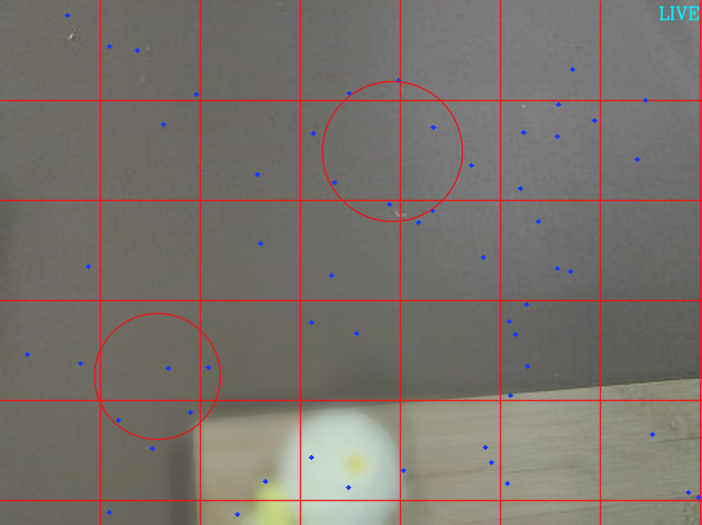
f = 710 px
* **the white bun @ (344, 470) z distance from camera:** 30.9 centimetres.
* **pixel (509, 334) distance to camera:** 41.6 centimetres.
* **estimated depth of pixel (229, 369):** 37.3 centimetres.
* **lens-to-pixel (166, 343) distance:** 37.1 centimetres.
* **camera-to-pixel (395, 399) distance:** 38.5 centimetres.
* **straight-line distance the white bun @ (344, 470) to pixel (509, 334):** 15.2 centimetres.
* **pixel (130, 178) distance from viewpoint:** 40.6 centimetres.
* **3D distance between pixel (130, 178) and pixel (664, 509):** 34.3 centimetres.
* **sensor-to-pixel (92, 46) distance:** 43.7 centimetres.
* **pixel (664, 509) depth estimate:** 37.5 centimetres.
